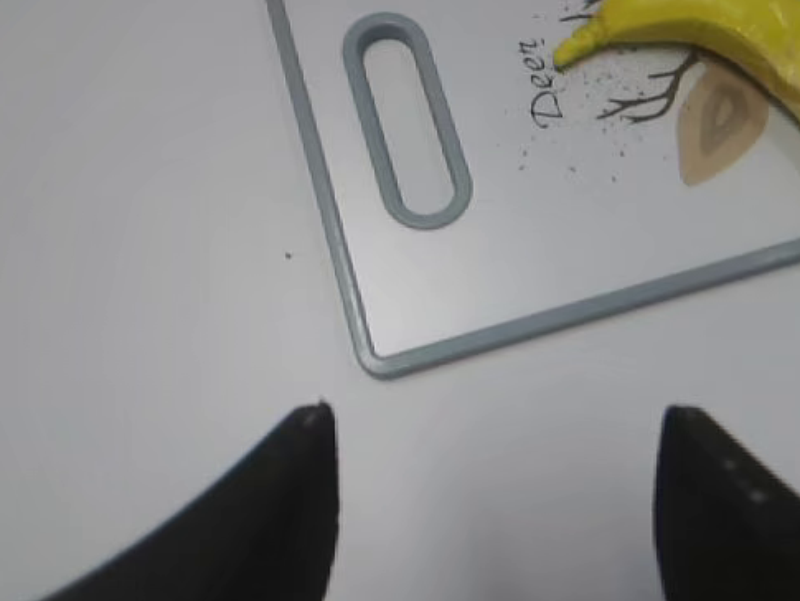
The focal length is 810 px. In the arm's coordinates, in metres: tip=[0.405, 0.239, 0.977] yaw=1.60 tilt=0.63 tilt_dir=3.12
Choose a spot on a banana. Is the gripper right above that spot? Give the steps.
Banana: at (715, 7)
Going straight down, the gripper lands at: (470, 475)
Gap right in the image ≈ 0.104 m
Gap up in the image ≈ 0.197 m
Image right, in the arm's axes = (cos(yaw), sin(yaw)) = (cos(1.60), sin(1.60)) = (-0.029, 1.000)
Image up, in the arm's axes = (-sin(yaw), cos(yaw)) = (-1.000, -0.029)
Move = gap right · image right + gap up · image up = 0.104 · (-0.029, 1.000) + 0.197 · (-1.000, -0.029) = (-0.200, 0.098) m
Goal = tip + move = (0.405, 0.239) + (-0.200, 0.098) = (0.205, 0.337) m
Length of the move = √((-0.200)² + 0.098²) = 0.223 m
Lined up (within 0.02 m)? 0.223 ≥ 0.02, so no
